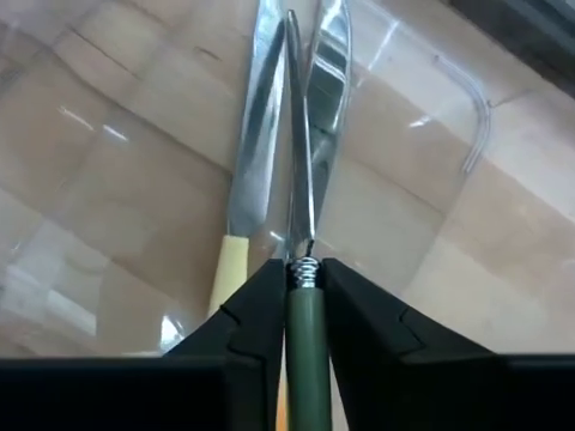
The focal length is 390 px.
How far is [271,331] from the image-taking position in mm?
68

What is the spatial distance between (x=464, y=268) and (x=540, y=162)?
66mm

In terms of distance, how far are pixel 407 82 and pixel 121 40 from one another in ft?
0.42

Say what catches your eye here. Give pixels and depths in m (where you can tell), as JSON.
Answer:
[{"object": "yellow-handled knife", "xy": [248, 180], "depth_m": 0.166}, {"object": "green-handled metal utensil", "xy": [303, 180]}]

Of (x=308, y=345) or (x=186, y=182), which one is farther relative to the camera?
(x=186, y=182)

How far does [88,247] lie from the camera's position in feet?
0.51

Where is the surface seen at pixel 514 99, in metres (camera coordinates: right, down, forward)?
(0.110, -0.056, 0.191)

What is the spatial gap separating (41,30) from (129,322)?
0.416 ft

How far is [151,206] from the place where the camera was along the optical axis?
0.525 feet

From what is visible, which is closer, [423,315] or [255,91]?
[423,315]

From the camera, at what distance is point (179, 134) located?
0.536 feet

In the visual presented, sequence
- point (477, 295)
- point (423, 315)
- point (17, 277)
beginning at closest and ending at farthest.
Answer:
point (423, 315) < point (17, 277) < point (477, 295)

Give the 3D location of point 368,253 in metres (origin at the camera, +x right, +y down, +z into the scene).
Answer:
(0.036, 0.017, 0.175)

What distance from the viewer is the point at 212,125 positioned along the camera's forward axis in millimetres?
166

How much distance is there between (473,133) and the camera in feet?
0.61

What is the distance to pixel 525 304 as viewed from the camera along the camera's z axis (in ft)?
0.61

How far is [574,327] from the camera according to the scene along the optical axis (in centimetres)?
18.9

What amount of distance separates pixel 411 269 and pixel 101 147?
14.4cm
